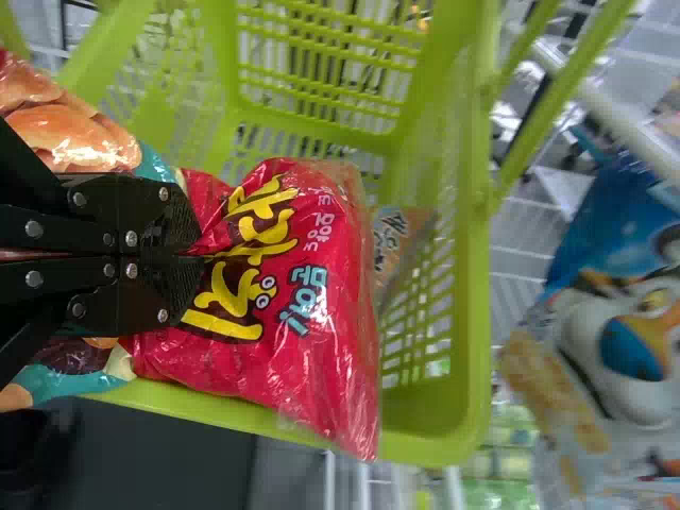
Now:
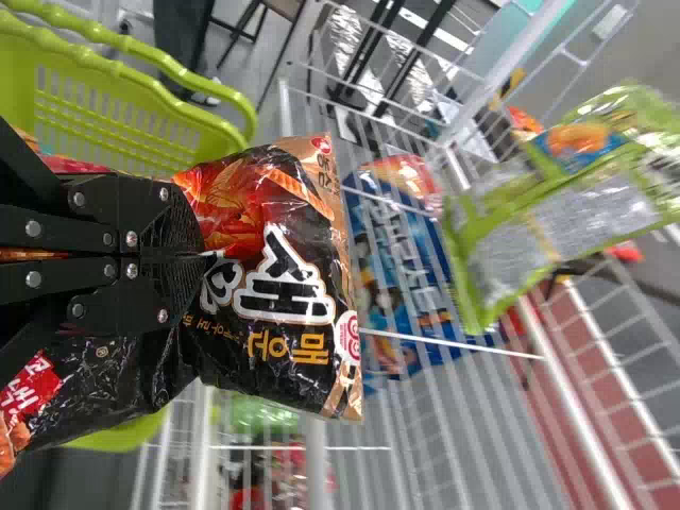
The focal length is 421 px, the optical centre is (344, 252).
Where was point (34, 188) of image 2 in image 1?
on the gripper
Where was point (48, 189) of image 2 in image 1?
on the gripper
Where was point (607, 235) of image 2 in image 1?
out of view
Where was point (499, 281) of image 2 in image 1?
out of view
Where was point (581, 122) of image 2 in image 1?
out of view
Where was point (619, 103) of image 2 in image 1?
out of view
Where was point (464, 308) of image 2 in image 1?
out of view
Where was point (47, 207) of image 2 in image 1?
on the gripper
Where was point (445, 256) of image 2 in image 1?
out of view
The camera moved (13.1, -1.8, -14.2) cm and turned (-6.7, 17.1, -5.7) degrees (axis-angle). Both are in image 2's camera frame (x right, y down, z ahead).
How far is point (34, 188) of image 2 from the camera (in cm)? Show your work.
In image 1: it moves with the camera, so can't triangulate
Depth ~ 10.3 cm
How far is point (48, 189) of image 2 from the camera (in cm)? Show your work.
In image 1: it moves with the camera, so can't triangulate
Depth ~ 10.7 cm
